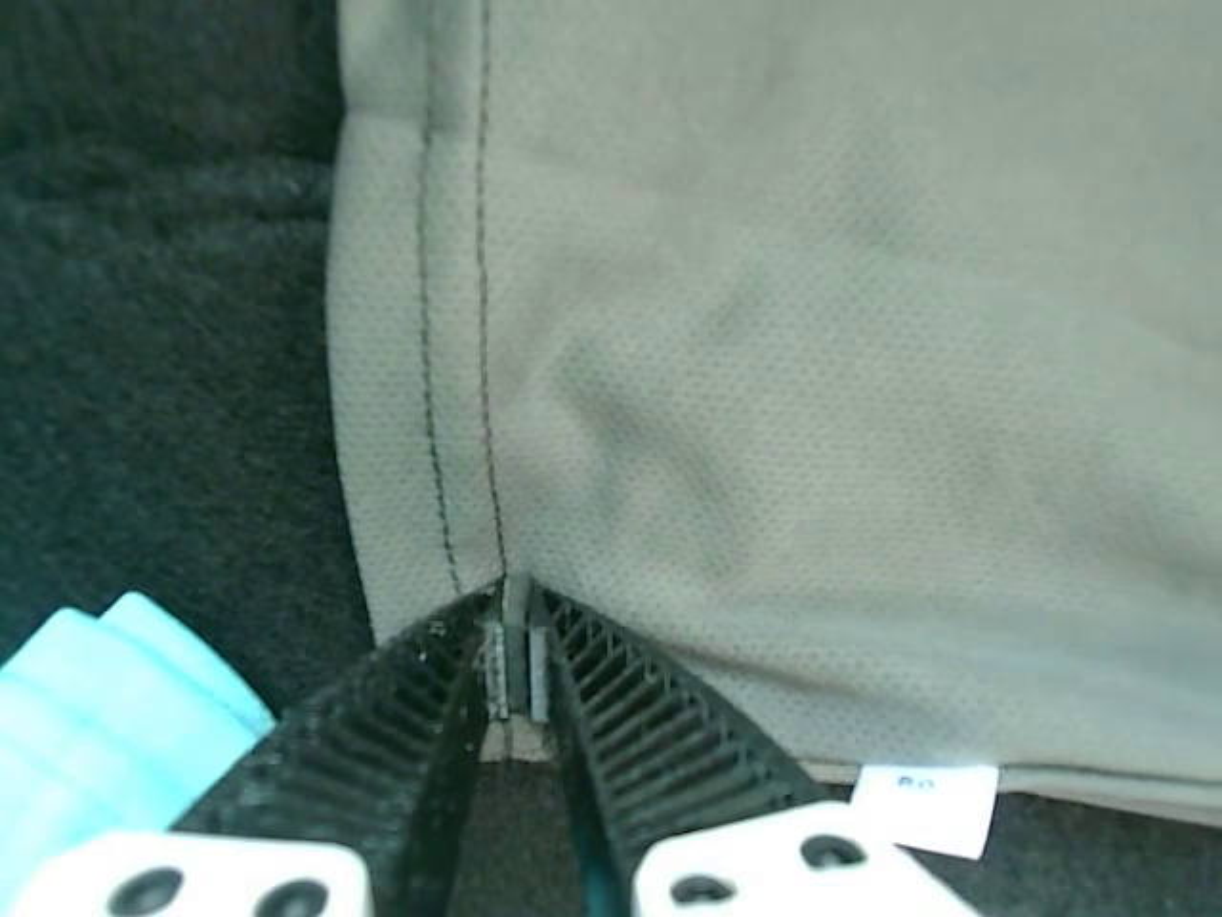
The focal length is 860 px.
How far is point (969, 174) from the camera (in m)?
0.15
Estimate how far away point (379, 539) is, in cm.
14.6
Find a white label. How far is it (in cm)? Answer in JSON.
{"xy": [921, 805], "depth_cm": 15.4}
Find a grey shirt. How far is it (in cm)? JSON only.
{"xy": [802, 344], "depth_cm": 14.3}
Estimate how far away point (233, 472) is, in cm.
13.7
